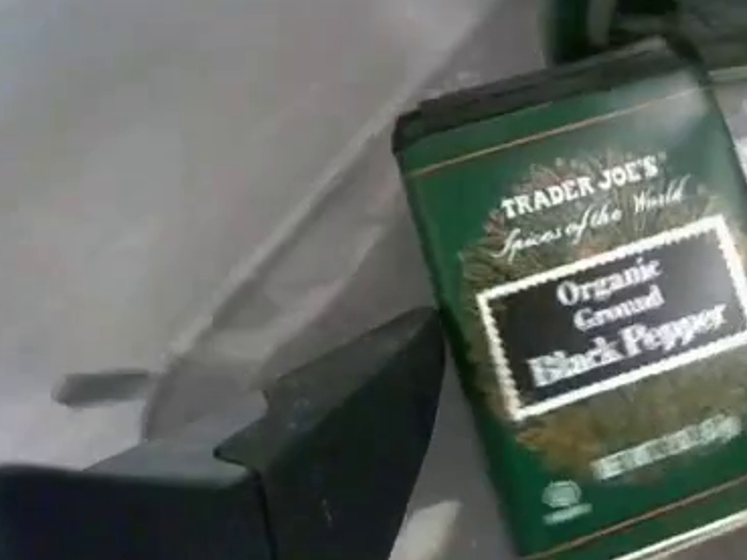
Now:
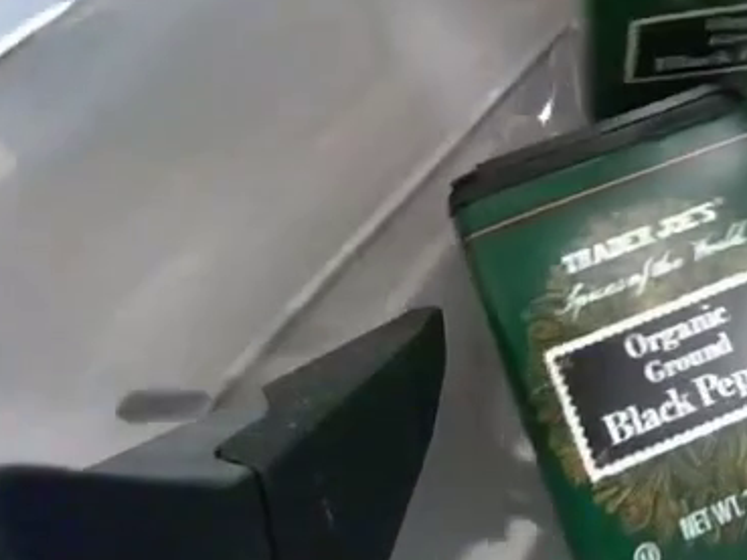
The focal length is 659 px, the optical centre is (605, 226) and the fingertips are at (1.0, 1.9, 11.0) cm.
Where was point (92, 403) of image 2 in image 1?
[36, 391]
